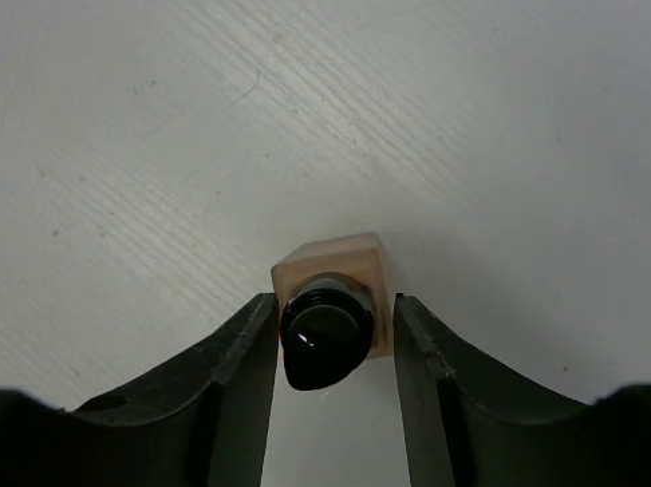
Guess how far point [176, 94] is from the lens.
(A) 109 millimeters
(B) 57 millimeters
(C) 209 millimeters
(C)

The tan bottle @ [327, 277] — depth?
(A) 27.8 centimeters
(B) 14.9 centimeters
(B)

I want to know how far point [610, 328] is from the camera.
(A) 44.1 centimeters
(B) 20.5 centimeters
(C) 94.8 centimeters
(B)

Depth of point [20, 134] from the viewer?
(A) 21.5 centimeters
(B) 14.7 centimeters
(A)

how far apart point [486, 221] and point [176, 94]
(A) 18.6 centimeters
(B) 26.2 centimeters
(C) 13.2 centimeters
(C)

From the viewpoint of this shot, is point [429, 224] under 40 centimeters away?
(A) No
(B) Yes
(B)

